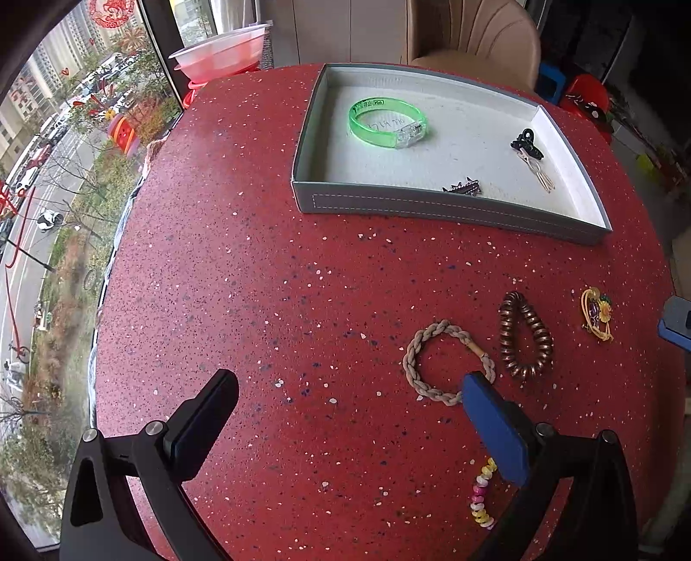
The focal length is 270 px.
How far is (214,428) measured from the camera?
0.080 meters

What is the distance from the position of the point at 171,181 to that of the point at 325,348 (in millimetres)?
224

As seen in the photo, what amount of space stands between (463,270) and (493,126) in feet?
0.693

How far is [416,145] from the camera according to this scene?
212 millimetres

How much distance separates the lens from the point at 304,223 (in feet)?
0.615

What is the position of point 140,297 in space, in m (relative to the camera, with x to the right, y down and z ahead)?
(-0.168, 0.002, 0.167)

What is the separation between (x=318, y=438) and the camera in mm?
141

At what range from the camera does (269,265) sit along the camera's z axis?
0.176 m

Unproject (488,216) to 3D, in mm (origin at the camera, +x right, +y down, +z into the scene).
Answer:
(104, -59, 174)

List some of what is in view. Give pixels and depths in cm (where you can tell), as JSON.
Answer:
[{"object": "brown coil hair tie", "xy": [525, 335]}, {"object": "braided rope bracelet", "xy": [447, 360]}, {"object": "red speckled table", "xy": [259, 268], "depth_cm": 17.6}, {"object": "grey tray", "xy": [432, 205], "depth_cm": 17.0}, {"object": "dark spiked hair clip", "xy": [462, 189]}, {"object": "pale metal hairpin", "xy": [538, 171], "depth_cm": 21.2}]

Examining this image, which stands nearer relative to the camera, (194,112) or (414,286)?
(414,286)

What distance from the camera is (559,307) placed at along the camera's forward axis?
0.549 feet

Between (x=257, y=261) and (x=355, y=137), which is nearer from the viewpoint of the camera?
(x=257, y=261)

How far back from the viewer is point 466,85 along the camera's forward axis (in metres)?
0.229

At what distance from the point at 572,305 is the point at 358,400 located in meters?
0.194

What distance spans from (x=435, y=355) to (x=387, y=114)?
0.238m

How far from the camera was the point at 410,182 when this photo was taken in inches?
7.77

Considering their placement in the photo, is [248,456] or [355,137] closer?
[248,456]
